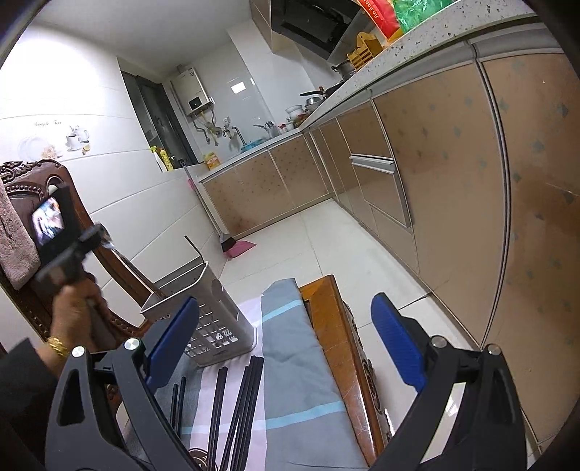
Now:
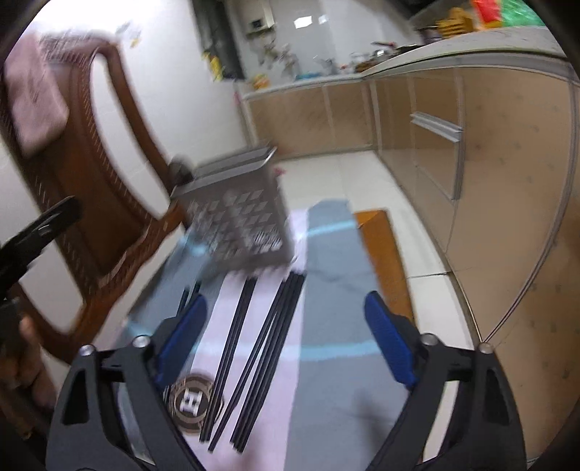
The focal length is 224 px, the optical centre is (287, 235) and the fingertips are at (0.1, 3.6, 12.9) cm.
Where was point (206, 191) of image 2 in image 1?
[164, 305]
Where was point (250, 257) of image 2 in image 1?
[217, 350]
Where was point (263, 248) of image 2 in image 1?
[224, 343]
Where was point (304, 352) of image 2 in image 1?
[269, 422]
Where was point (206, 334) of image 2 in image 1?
[196, 419]
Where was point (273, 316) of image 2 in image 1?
[242, 397]
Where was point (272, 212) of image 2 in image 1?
[219, 315]
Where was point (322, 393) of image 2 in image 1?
[286, 453]
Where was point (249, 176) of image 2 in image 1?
[190, 290]
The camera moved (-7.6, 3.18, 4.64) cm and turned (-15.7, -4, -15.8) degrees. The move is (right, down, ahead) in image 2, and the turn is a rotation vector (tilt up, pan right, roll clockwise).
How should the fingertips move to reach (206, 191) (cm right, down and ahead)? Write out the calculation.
Match in image 1: (164, 305)
Lens distortion: too large to triangulate
Depth ≈ 26.7 cm
Right of the camera ≈ -10.2 cm
Down from the camera ≈ -5.7 cm
From the fingertips = (right, down, depth) - fingertips = (-10.2, -5.7, 26.7) - (0.1, 3.6, 12.9) = (-10.3, -9.3, 13.8) cm
Is that point where the fingertips would close? no
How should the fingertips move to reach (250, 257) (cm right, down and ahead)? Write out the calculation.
Match in image 1: (217, 350)
Lens distortion: too large to triangulate
Depth ≈ 33.2 cm
Right of the camera = (x - centre x) · depth / focal length = (250 - 287) · 33.2 / 224 = -5.5 cm
Down from the camera = (y - centre y) · depth / focal length = (257 - 235) · 33.2 / 224 = 3.3 cm
From the fingertips = (right, down, depth) - fingertips = (-5.5, 3.3, 33.2) - (0.1, 3.6, 12.9) = (-5.6, -0.3, 20.3) cm
Is that point where the fingertips would close? no
